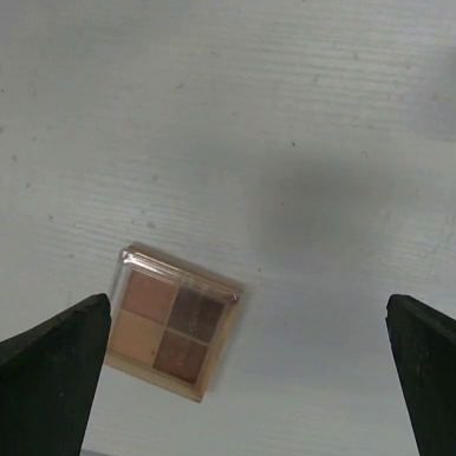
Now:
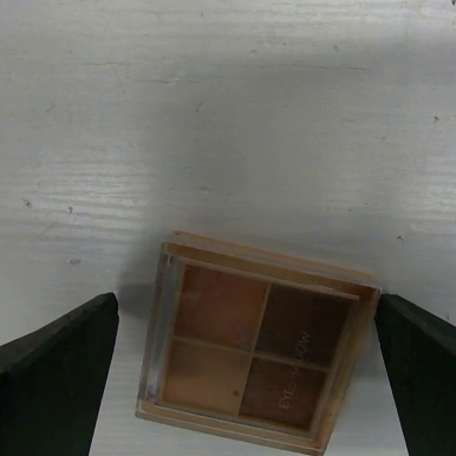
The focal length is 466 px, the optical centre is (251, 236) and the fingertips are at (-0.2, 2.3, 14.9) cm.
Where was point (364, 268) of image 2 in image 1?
[235, 285]
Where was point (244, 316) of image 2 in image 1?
[162, 303]
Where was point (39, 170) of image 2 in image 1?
[61, 199]
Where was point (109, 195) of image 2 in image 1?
[98, 219]
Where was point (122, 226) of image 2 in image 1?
[101, 238]
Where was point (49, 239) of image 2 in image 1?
[58, 240]
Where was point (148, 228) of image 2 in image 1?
[116, 242]
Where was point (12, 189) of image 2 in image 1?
[43, 207]
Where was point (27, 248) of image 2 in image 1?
[45, 243]
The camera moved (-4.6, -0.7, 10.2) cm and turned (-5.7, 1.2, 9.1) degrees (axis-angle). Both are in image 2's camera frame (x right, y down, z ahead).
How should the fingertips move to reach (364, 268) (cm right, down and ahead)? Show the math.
Same point in image 1: (235, 285)
Lens distortion: small
With the camera's turn undone = (235, 285) rotated by (5.7, -1.2, -9.1) degrees = (230, 241)
Parallax in x = 230 − 364 = -134 px
Pixels from centre = 230 − 251 = -21 px
Depth = (focal length × move right − pixels from centre × move ahead) / parallax = (466 × (-4.6) − (-21) × 10.2) / (-134) = (-2143.6 − (-214.2)) / (-134) = -1929.4 / (-134) = 14.4 cm
Right of the camera = (x − centre x) × depth / focal length = (364 − 251) × 14.4 / 466 = 3.5 cm
Down from the camera = (y − centre y) × depth / focal length = (268 − 236) × 14.4 / 466 = 1.0 cm
From the fingertips = (right, down, depth) − fingertips = (3.5, 1.0, 14.4) − (-0.2, 2.3, 14.9) = (3.7, -1.3, -0.5) cm
Between the fingers? maybe
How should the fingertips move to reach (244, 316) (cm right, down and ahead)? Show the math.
Same point in image 1: (162, 303)
Lens distortion: small
With the camera's turn undone = (162, 303) rotated by (5.7, -1.2, -9.1) degrees = (161, 270)
Parallax in x = 161 − 244 = -83 px
Pixels from centre = 161 − 251 = -90 px
Depth = (focal length × move right − pixels from centre × move ahead) / parallax = (466 × (-4.6) − (-90) × 10.2) / (-83) = (-2143.6 − (-918)) / (-83) = -1225.6 / (-83) = 14.8 cm
Right of the camera = (x − centre x) × depth / focal length = (244 − 251) × 14.8 / 466 = -0.2 cm
Down from the camera = (y − centre y) × depth / focal length = (316 − 236) × 14.8 / 466 = 2.5 cm
From the fingertips = (right, down, depth) − fingertips = (-0.2, 2.5, 14.8) − (-0.2, 2.3, 14.9) = (0.0, 0.2, -0.1) cm
Between the fingers? yes
